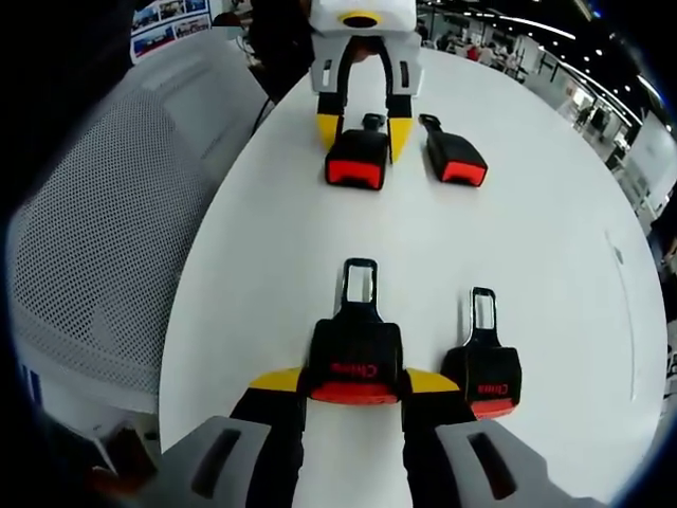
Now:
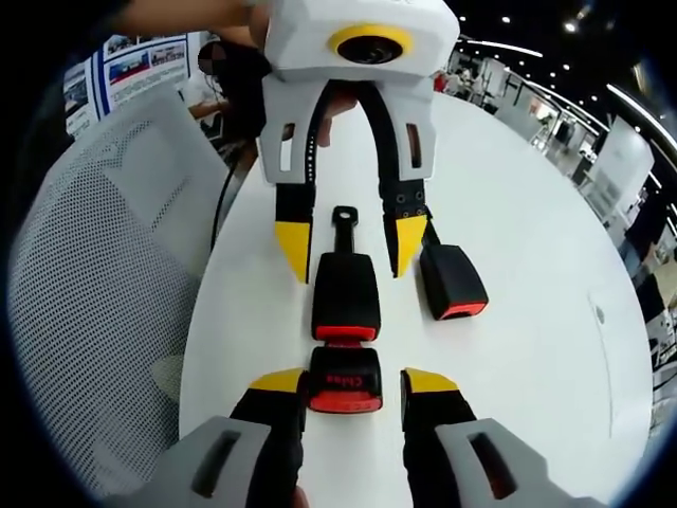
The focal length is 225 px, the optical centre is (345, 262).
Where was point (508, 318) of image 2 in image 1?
[515, 206]
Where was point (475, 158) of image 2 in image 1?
[492, 103]
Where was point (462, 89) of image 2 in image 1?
[496, 62]
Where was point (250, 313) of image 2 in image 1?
[277, 170]
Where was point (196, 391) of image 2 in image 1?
[214, 229]
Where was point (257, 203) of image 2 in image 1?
[291, 112]
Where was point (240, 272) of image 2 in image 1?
[273, 148]
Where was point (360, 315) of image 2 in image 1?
[367, 152]
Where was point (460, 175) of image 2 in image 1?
[474, 109]
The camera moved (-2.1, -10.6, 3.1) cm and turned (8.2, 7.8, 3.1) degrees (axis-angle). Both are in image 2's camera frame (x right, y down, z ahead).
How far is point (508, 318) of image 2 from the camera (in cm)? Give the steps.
Same point in image 1: (515, 206)
Lens distortion: too large to triangulate
Depth by eye ~ 19.8 cm
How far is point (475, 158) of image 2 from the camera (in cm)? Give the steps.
Same point in image 1: (492, 103)
Lens distortion: too large to triangulate
Depth by eye ~ 43.3 cm
